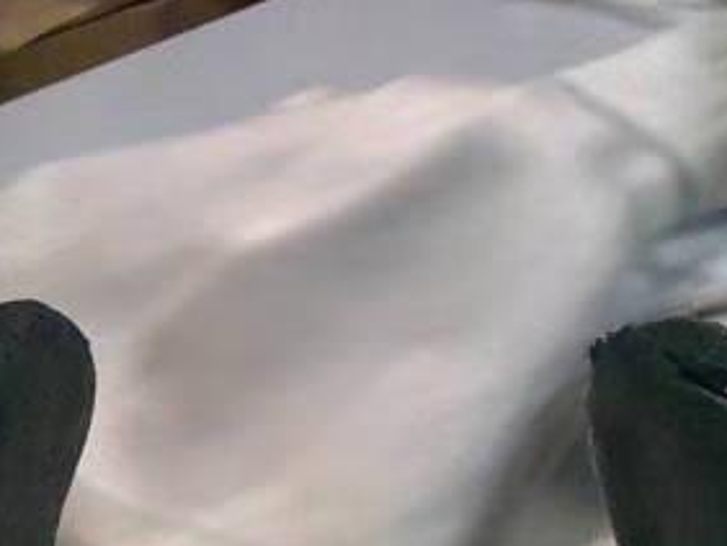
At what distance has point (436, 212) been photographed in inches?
10.15

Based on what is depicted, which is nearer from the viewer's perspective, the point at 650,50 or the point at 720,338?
the point at 720,338

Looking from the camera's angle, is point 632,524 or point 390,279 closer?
point 632,524

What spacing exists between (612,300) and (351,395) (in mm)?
63

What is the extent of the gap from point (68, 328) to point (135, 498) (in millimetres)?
182

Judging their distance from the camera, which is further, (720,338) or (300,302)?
(300,302)

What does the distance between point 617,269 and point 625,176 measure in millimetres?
26

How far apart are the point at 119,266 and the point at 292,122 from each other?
0.253 ft

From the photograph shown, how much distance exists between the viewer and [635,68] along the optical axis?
0.297 m

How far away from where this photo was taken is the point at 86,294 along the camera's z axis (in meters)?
0.325

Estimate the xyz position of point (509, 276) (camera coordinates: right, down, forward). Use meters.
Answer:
(0.033, 0.001, 0.245)

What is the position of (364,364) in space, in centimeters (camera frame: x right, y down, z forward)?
(0.0, 2.2, 24.9)

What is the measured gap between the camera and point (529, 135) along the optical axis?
0.264 meters

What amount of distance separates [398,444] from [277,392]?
0.044 meters

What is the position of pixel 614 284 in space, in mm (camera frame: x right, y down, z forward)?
(56, 3, 244)

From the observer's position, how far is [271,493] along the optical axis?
247 millimetres

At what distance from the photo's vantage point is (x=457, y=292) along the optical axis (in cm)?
24.7

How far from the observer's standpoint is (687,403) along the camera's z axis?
8.5 cm

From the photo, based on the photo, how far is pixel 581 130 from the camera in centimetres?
26.6

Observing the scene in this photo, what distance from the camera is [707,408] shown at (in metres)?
0.081

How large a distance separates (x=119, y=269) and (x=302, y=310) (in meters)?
0.085
